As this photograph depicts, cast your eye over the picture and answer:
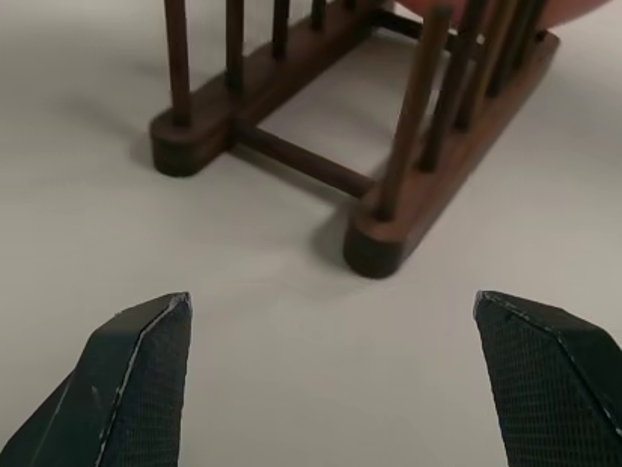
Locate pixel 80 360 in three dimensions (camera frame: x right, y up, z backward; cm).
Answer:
(-2.8, -1.6, -7.1)

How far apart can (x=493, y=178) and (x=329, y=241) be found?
8.7 centimetres

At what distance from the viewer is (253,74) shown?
277mm

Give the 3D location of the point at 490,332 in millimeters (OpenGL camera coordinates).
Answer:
(30, -17, -102)

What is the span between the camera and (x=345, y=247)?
0.218m

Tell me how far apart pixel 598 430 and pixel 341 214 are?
0.176 m

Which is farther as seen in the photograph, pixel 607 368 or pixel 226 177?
pixel 226 177

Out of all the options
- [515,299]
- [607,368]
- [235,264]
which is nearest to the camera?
[607,368]

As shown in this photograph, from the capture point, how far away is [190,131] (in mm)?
239

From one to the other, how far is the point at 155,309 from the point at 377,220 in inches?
5.24

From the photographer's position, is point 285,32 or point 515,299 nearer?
point 515,299

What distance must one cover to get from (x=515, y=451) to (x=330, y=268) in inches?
5.11

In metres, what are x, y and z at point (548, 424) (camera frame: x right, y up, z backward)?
(0.031, -0.025, -0.077)

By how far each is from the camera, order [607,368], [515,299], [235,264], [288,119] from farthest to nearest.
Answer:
[288,119]
[235,264]
[515,299]
[607,368]

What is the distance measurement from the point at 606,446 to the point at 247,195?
18.8 cm

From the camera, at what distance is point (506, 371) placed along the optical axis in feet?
0.308

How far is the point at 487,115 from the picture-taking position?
0.274 meters

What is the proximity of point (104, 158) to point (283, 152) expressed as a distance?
0.075m

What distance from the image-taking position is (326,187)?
0.819 feet

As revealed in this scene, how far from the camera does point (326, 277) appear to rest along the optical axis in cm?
21.2

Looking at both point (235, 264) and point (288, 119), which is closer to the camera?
point (235, 264)

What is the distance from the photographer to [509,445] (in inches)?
3.63

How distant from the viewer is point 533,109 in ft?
1.026
